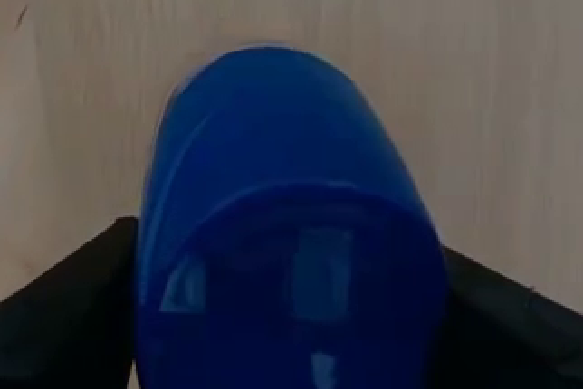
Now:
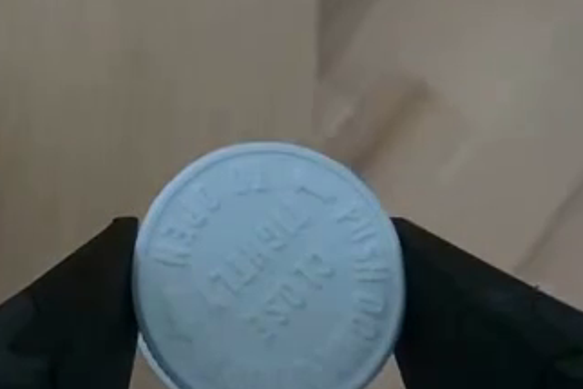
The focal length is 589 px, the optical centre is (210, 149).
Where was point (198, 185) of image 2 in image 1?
moved
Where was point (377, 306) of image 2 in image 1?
moved
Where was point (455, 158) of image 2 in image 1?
out of view
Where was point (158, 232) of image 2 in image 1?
moved
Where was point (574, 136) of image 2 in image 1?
out of view
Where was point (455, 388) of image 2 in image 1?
on the gripper
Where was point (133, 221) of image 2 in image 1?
on the gripper
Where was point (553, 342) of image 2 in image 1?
on the gripper
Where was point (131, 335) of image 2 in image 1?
on the gripper
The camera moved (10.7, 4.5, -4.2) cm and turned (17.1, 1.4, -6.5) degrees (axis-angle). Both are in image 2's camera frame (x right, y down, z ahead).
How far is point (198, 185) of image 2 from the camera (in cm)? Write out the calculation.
In image 1: it moved, so can't triangulate
Depth: about 9.3 cm
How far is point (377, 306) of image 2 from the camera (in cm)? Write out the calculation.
In image 1: it moved, so can't triangulate
Depth: about 8.9 cm
